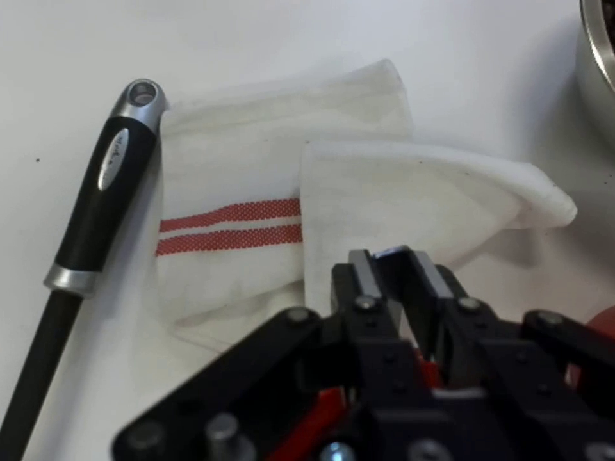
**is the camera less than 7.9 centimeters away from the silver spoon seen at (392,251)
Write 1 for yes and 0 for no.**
0

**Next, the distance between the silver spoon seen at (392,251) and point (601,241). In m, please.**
0.175 meters

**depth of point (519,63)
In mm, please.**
301 millimeters

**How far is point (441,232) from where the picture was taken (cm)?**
23.3 centimeters

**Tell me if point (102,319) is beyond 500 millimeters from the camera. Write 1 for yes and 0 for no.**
0

